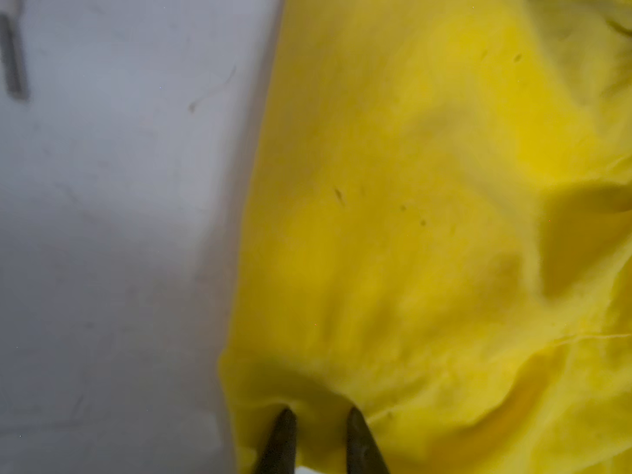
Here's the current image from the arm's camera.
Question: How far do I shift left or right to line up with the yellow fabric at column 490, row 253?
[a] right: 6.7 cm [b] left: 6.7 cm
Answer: [a] right: 6.7 cm

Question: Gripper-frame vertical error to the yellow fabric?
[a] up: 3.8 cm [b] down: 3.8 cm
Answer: [a] up: 3.8 cm

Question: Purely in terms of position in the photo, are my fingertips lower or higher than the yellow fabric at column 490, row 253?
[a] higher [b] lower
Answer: [b] lower

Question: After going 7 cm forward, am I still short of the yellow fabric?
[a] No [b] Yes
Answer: [a] No

